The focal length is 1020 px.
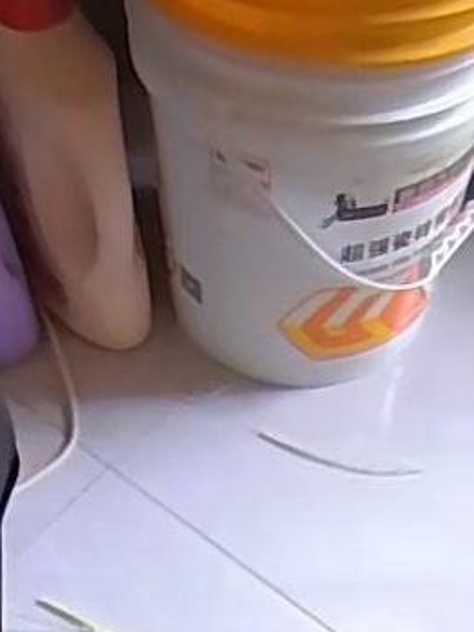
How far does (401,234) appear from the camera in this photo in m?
0.826

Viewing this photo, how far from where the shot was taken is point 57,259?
36.22 inches

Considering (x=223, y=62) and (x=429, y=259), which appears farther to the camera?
(x=429, y=259)

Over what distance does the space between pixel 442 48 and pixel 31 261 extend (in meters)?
0.441

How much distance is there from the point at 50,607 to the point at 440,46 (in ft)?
1.711

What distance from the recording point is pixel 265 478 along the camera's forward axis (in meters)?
0.902

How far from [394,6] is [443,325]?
431mm

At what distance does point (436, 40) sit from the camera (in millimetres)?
655

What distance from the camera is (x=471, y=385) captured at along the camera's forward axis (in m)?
0.957

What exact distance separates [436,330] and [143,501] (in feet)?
1.083

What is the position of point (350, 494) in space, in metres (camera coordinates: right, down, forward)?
(0.102, 0.160, 0.901)

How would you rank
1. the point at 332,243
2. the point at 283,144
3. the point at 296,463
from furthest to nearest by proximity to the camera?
the point at 296,463 > the point at 332,243 > the point at 283,144

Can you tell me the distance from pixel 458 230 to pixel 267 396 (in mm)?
238

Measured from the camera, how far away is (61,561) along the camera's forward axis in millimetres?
846

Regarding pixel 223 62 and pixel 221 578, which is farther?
pixel 221 578

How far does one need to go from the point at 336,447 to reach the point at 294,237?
22.6 centimetres

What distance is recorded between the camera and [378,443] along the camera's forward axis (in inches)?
36.64

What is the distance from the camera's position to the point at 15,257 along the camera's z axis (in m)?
0.924

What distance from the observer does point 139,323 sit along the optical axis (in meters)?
0.969

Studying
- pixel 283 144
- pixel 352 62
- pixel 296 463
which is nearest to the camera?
pixel 352 62

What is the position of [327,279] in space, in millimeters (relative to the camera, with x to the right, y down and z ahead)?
(74, -30, 833)

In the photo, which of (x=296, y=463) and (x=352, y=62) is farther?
(x=296, y=463)

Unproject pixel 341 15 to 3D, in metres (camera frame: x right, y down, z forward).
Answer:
(0.064, -0.183, 0.624)
